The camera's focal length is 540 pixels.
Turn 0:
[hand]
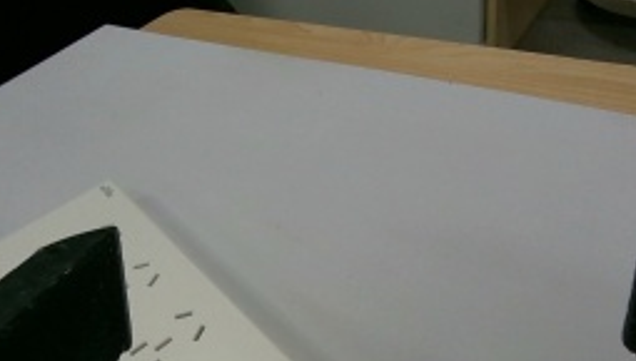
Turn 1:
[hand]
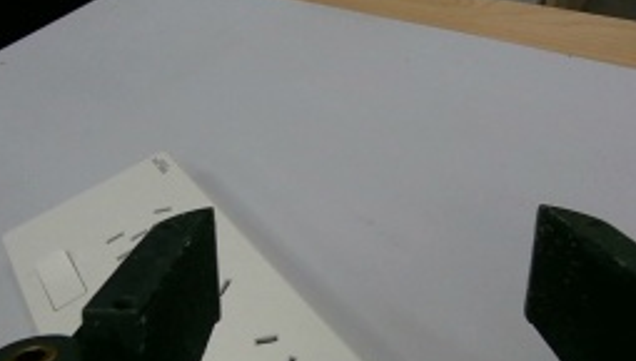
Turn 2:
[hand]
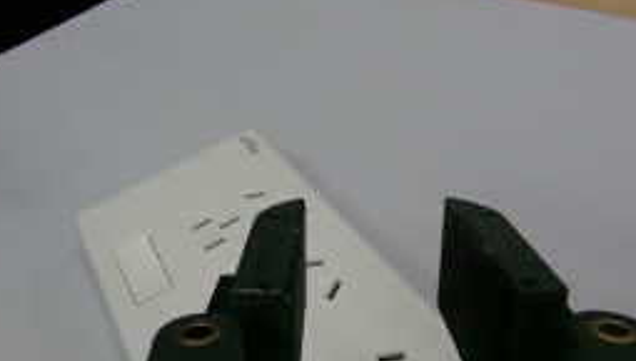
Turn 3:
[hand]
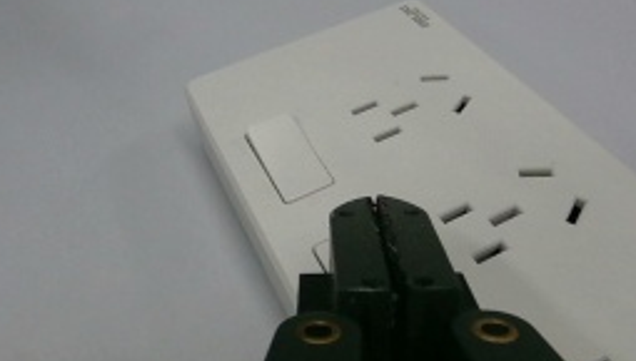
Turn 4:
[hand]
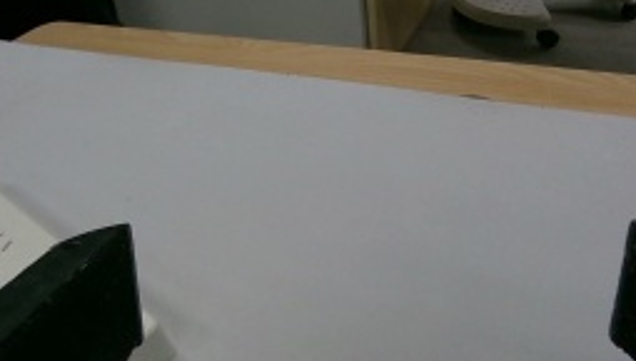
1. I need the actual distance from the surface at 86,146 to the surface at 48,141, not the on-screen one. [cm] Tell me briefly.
Around 3.7 centimetres, point to point.
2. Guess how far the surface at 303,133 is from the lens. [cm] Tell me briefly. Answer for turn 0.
37.4 centimetres from the camera.
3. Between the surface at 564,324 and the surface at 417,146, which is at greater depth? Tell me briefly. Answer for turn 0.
Looks like the surface at 417,146.
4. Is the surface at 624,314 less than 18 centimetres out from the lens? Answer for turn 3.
yes
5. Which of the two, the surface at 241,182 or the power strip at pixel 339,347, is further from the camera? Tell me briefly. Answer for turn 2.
That's the surface at 241,182.
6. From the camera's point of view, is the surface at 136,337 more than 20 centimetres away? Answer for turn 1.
no
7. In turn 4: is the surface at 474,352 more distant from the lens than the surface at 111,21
no
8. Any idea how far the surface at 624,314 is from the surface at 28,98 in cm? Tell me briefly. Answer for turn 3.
Close to 21.4 centimetres.
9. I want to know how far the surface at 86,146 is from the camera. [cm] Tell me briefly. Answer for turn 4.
40.8 centimetres or so.
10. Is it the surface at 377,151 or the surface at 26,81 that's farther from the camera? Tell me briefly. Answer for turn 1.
The farther one is the surface at 26,81.
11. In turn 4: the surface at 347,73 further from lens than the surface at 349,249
yes
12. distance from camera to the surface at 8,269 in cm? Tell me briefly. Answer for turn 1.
That's 26.2 centimetres.
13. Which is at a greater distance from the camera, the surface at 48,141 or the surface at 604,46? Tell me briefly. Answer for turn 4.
It would be the surface at 604,46.
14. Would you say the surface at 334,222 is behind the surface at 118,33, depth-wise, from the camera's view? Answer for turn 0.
no
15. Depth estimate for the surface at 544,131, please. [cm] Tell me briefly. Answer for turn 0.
It's about 33.1 centimetres away.
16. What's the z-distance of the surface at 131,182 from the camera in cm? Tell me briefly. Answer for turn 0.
It's about 36.4 centimetres away.
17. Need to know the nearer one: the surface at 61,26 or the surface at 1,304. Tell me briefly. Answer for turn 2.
The surface at 1,304 is closer to the camera.
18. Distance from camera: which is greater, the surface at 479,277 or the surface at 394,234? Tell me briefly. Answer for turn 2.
My answer is the surface at 394,234.
